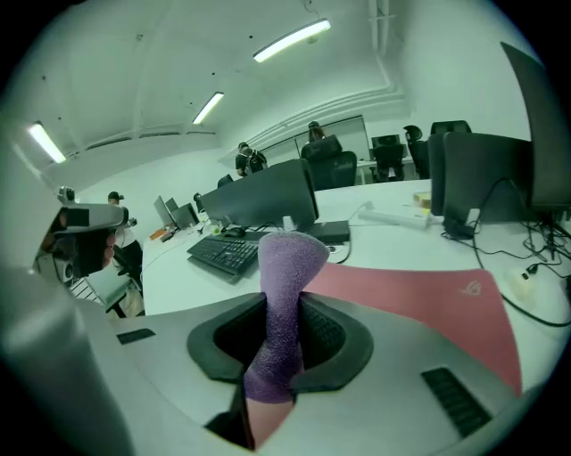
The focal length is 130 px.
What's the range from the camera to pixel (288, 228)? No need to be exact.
Roughly 2 feet.

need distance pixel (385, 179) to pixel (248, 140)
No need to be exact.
Roughly 11 feet.

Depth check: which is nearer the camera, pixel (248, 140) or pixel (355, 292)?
Pixel (355, 292).

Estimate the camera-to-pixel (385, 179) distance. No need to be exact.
Roughly 6 feet.

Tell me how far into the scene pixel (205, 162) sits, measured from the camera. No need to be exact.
Roughly 12 feet.

